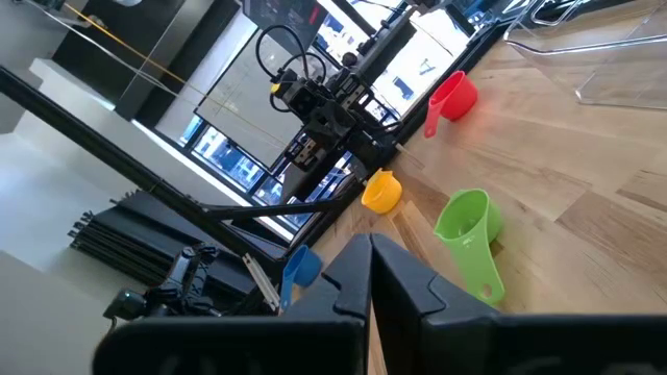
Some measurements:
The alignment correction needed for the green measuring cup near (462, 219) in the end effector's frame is 0.122m right and 0.108m down.
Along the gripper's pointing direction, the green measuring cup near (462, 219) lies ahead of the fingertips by 0.244m.
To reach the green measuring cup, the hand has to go right.
